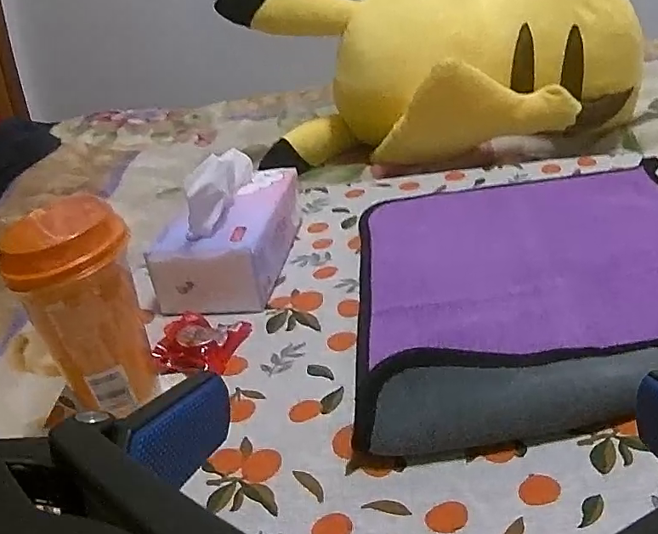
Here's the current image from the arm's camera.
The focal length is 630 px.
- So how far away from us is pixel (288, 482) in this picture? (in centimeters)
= 33.3
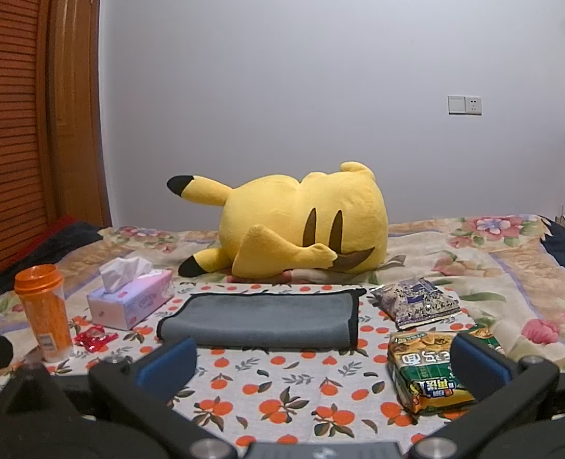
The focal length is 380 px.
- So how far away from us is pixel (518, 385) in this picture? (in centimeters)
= 6.6
